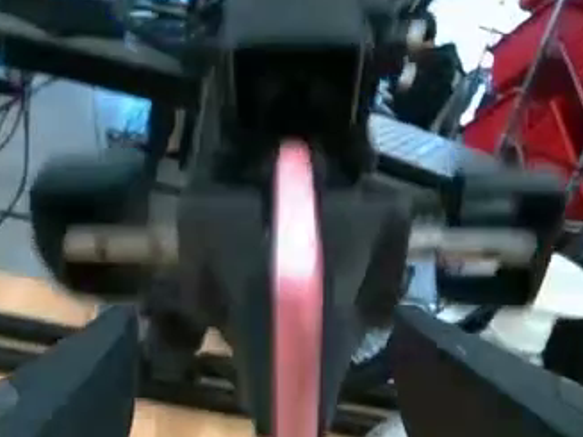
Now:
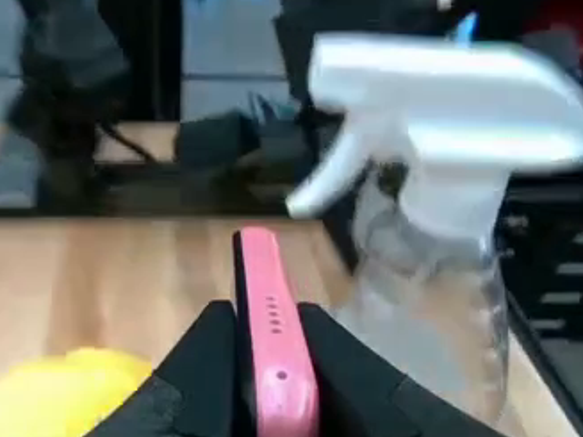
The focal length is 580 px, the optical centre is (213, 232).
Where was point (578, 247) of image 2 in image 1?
out of view
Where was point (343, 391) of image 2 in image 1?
on the gripper
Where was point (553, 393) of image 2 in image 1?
out of view
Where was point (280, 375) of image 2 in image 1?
moved
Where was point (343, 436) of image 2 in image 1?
on the gripper
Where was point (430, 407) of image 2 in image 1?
on the gripper
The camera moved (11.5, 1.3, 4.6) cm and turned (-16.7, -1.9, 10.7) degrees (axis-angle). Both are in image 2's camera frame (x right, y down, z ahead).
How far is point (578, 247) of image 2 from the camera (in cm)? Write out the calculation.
Same point in image 1: out of view, so can't triangulate
Depth by eye ≈ 60.9 cm
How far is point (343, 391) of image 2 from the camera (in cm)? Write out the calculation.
Same point in image 1: it moves with the camera, so can't triangulate
Depth by eye ≈ 7.3 cm
